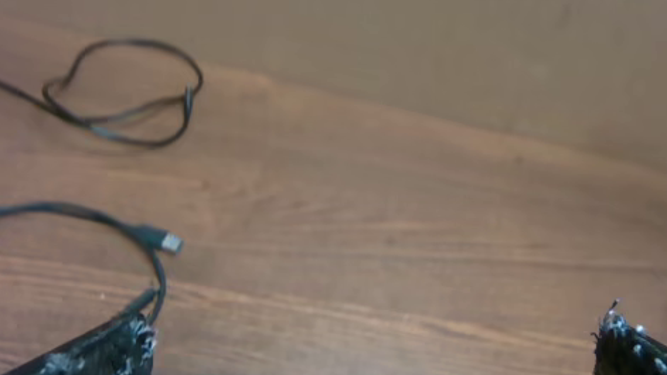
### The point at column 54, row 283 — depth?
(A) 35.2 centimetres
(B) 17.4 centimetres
A

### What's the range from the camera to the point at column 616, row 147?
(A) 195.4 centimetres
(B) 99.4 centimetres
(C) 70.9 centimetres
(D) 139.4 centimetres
C

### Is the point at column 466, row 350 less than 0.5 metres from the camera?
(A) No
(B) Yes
B

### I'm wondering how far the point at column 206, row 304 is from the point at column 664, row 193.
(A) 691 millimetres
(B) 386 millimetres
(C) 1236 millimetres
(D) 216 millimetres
A

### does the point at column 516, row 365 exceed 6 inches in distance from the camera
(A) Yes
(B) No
A

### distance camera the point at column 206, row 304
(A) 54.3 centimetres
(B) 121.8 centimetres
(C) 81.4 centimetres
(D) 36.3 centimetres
D

